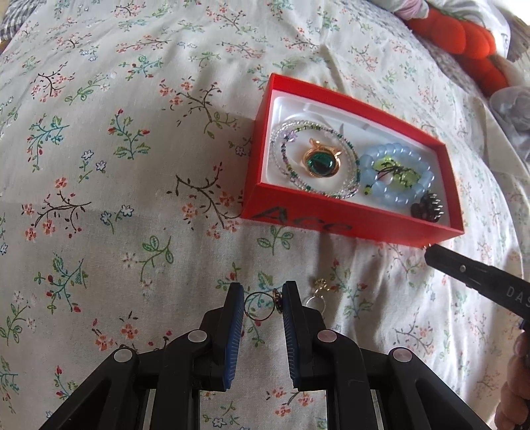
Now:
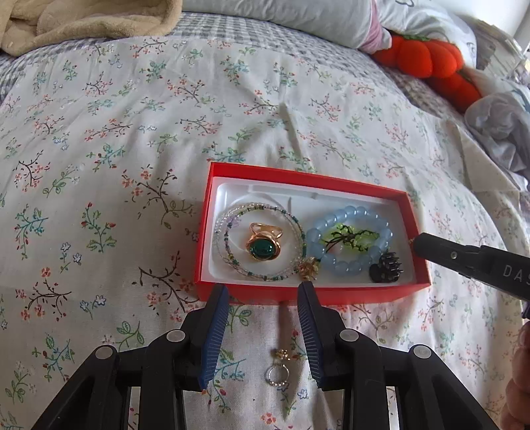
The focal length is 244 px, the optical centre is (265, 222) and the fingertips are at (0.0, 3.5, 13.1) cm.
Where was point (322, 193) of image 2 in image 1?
[373, 125]
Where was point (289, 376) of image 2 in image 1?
[326, 309]
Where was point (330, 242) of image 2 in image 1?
[381, 171]
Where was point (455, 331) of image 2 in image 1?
[468, 294]
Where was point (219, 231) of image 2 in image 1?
[275, 142]
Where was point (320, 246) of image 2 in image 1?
[372, 172]
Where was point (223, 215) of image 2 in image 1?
[278, 128]
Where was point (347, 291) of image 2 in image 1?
[397, 220]
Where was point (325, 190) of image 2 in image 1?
[376, 123]
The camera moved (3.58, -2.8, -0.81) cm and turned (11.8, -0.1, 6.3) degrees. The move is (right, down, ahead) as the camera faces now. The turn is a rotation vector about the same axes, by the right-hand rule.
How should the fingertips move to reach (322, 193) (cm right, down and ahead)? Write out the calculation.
Match in image 1: (373, 125)
Lens distortion: too large to triangulate
Depth ~ 20.1 cm
Right of the camera ~ 4.8 cm
Down from the camera ~ -2.5 cm
From the fingertips = (right, down, depth) - fingertips = (4.8, -2.5, 20.1) - (0.0, 3.5, 13.1) = (4.8, -6.0, 7.0) cm
Between the fingers? no
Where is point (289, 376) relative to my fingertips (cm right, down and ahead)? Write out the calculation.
Match in image 1: (326, 309)
Lens distortion: noticeable, but triangulation still works here
With the camera's turn undone = (326, 309) rotated by (-11.8, 0.1, -6.3) degrees = (346, 363)
Shift in x = 346 - 289 = 57 px
Pixels from centre = 346 - 265 = 81 px
Depth = (focal length * move right - pixels from centre * move ahead) / shift = (244 * 3.58 - 81 * (-0.81)) / 57 = (873.52 - (-65.61)) / 57 = 939.13 / 57 = 16.5 cm
Right of the camera ~ 1.9 cm
Down from the camera ~ 12.3 cm
From the fingertips = (right, down, depth) - fingertips = (1.9, 12.3, 16.5) - (0.0, 3.5, 13.1) = (1.9, 8.8, 3.4) cm
Between the fingers? no
